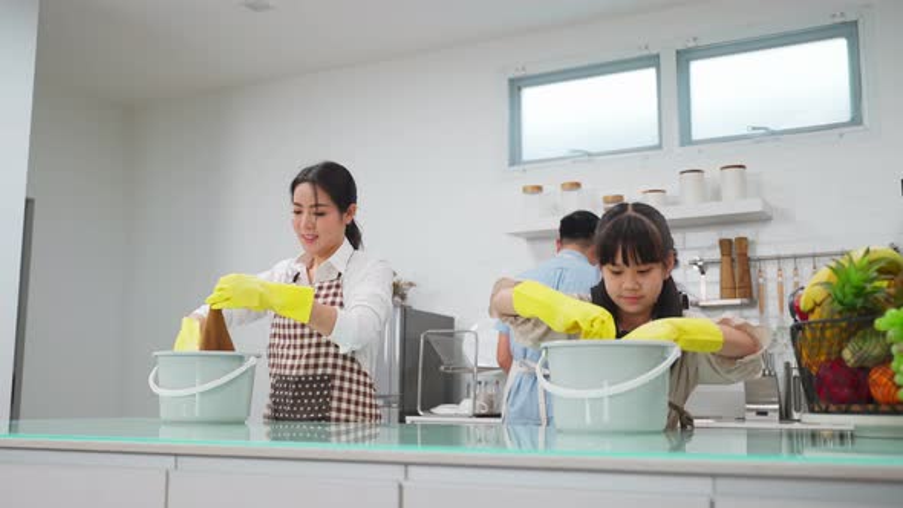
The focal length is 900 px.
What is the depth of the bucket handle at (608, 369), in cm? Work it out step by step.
Edge pixels: (537, 368), (672, 366)
Actual span: about 16.4 cm
Apparent span = sqrt((672 - 537)^2 + (368 - 366)^2) = 135 px
Depth = focal length * actual span / apparent span = 900 * 16.4 / 135 = 109.3 cm
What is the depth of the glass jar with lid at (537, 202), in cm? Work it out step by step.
Edge pixels: (537, 184), (537, 220)
Actual span: about 17.4 cm
Apparent span = 220 - 184 = 36 px
Depth = focal length * actual span / apparent span = 900 * 17.4 / 36 = 435.0 cm
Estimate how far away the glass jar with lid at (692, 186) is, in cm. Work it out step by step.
Edge pixels: (692, 169), (692, 204)
Actual span: about 15.6 cm
Apparent span = 204 - 169 = 35 px
Depth = focal length * actual span / apparent span = 900 * 15.6 / 35 = 401.1 cm
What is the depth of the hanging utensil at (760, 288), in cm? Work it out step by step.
Edge pixels: (760, 266), (762, 315)
Actual span: about 21.7 cm
Apparent span = sqrt((762 - 760)^2 + (315 - 266)^2) = 49 px
Depth = focal length * actual span / apparent span = 900 * 21.7 / 49 = 398.6 cm
